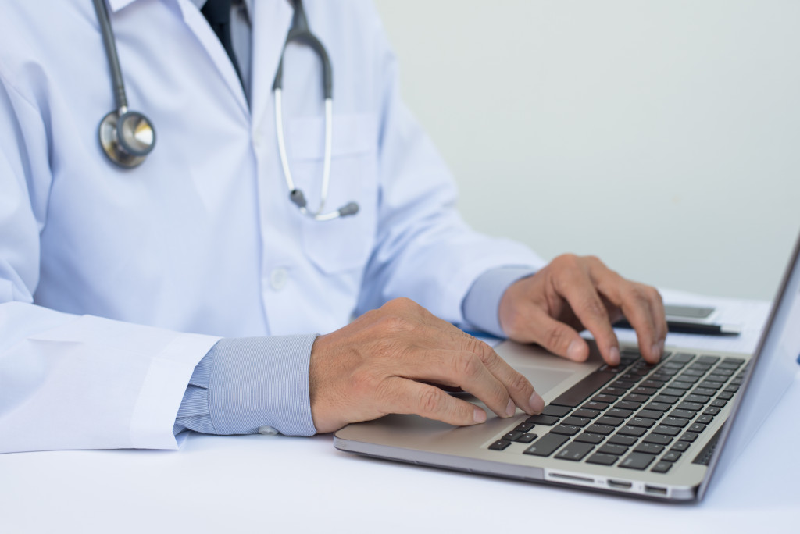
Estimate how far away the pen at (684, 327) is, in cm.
101.7
